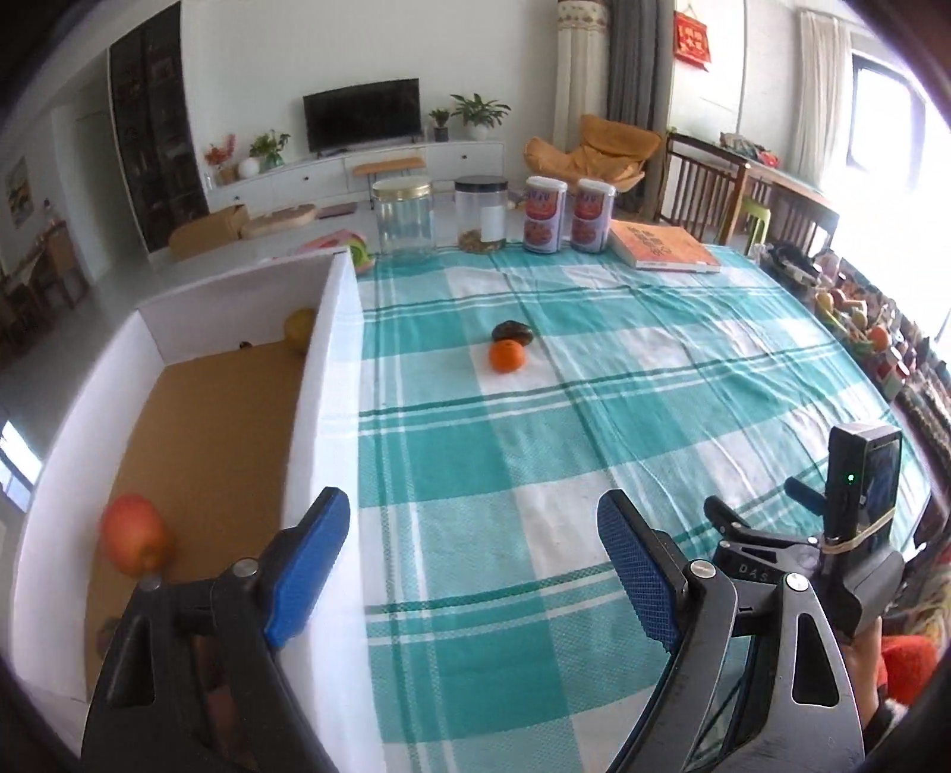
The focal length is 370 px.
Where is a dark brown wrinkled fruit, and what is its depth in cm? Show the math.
Location: (510, 331)
Endpoints: (493, 329), (533, 335)
Span in pixels = sqrt((533 - 493)**2 + (335 - 329)**2) = 40 px
Real span ~ 4.2 cm
Distance = focal length * real span / span in pixels = 370 * 4.2 / 40 = 38.9 cm
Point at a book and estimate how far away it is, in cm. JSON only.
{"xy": [655, 248], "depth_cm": 54.9}
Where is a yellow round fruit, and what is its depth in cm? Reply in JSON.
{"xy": [298, 326], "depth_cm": 35.4}
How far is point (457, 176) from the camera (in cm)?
241.6
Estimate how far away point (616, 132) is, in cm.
179.7
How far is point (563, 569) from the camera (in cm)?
22.8
